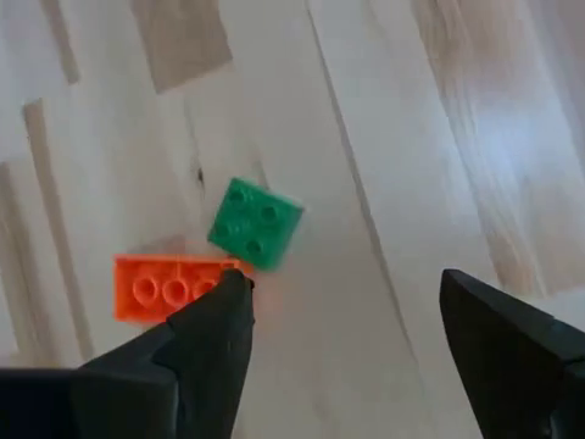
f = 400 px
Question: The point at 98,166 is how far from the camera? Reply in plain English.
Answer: 22.3 cm, roughly.

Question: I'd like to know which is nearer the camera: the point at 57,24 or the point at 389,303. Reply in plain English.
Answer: Closer: the point at 389,303

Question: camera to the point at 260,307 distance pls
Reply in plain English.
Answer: Maybe 19.6 cm.

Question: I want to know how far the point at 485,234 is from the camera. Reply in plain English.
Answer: Roughly 16.6 cm.

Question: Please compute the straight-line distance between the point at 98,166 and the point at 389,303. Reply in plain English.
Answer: Somewhere around 17.2 cm.

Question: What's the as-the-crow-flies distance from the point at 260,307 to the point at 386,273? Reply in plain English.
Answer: Looks like 6.4 cm.

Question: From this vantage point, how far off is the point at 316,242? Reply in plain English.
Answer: 18.7 cm from the camera.

